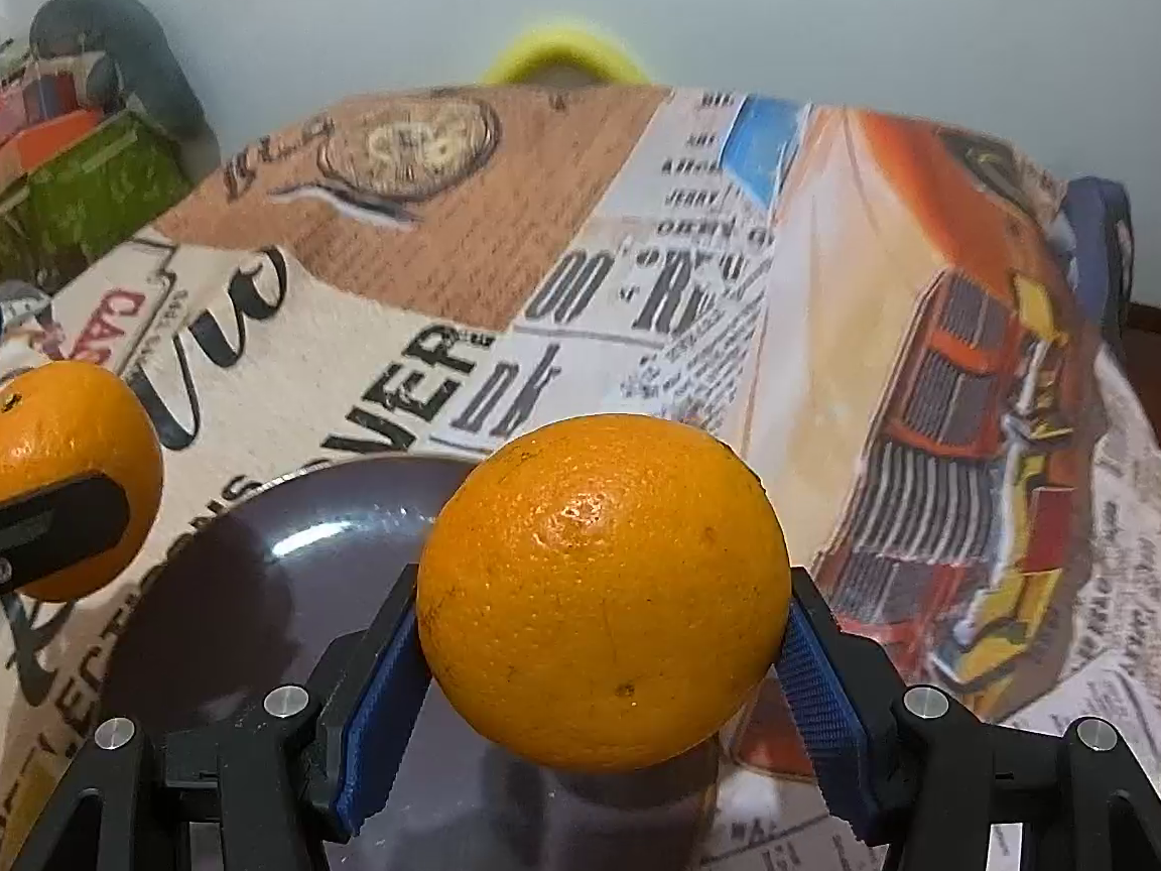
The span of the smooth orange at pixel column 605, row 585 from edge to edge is 6.0 cm.
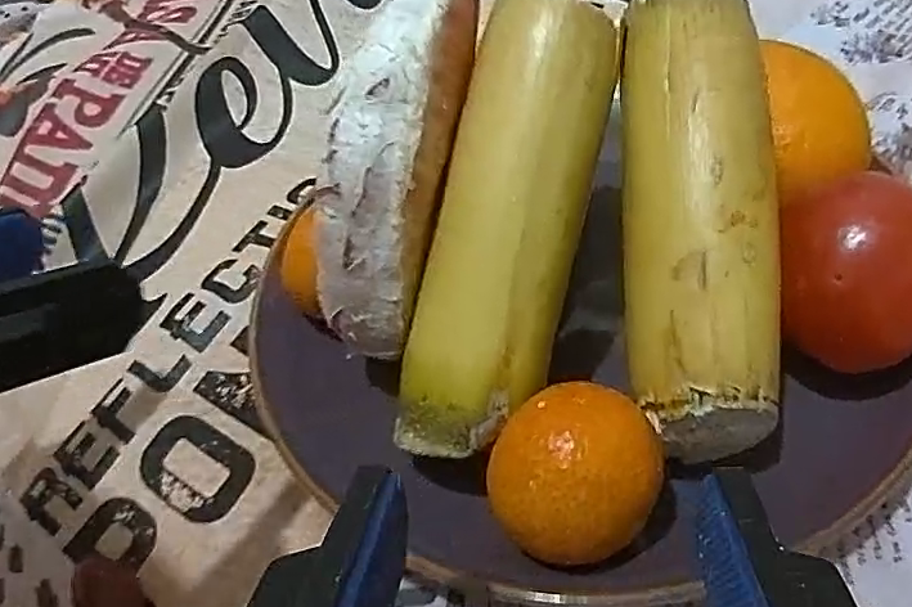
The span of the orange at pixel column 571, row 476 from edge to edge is 3.6 cm.
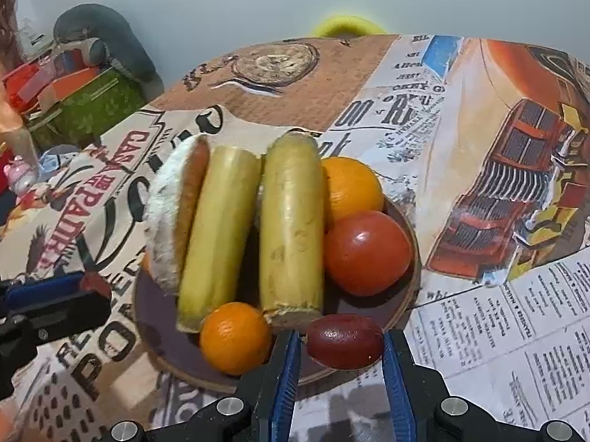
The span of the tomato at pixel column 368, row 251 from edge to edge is 4.6 cm.
